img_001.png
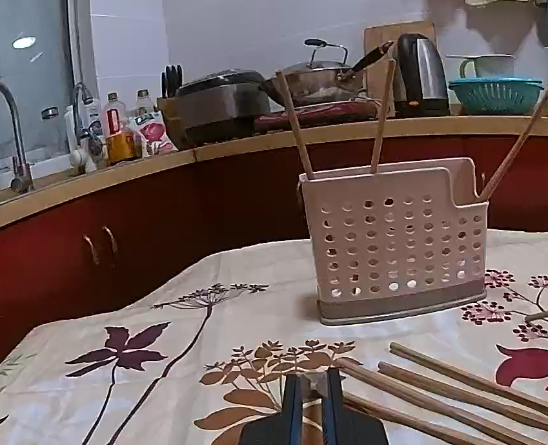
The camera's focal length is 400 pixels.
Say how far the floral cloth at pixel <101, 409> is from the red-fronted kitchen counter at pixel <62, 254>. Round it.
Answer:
approx. 0.54 m
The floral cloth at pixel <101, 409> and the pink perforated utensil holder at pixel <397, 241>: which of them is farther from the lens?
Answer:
the pink perforated utensil holder
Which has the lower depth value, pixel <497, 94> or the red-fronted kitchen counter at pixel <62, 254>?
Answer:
the red-fronted kitchen counter at pixel <62, 254>
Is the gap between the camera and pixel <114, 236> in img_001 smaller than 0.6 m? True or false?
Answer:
false
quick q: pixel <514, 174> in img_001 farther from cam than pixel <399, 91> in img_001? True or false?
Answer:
false
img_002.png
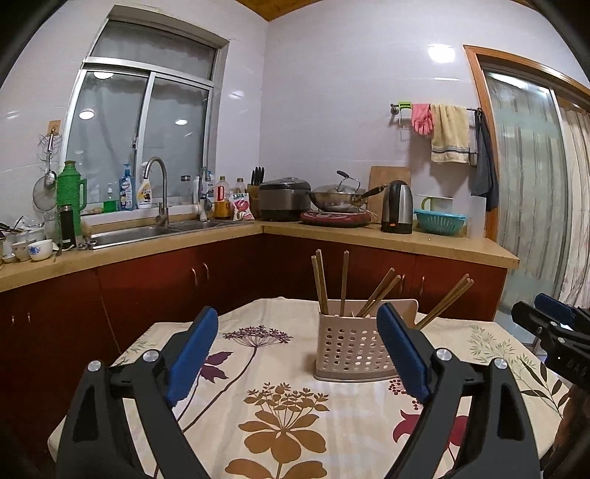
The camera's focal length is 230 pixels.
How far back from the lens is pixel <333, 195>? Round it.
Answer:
approx. 1.09 m
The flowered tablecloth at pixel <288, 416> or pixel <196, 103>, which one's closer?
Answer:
the flowered tablecloth at pixel <288, 416>
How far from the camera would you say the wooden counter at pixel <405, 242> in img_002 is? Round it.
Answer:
approx. 0.74 m
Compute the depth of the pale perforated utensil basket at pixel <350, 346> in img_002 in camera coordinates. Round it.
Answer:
approx. 0.35 m
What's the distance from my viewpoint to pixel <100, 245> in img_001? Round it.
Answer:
approx. 0.84 m
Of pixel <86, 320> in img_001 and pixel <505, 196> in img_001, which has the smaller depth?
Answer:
pixel <86, 320> in img_001
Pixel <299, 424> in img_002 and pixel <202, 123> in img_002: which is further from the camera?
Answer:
pixel <202, 123> in img_002
